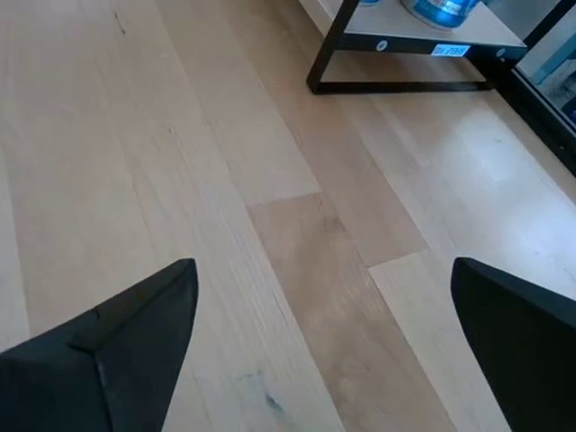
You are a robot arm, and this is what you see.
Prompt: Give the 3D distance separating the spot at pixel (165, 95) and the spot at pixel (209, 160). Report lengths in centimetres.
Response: 4.8 centimetres.

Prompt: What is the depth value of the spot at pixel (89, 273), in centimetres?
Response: 14.7 centimetres.

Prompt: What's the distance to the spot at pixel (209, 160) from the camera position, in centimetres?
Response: 19.7 centimetres.

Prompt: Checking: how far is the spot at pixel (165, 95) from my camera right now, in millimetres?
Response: 211 millimetres.

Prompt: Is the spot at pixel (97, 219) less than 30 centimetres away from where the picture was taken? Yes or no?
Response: Yes.

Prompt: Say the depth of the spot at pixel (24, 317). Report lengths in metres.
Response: 0.131 metres.

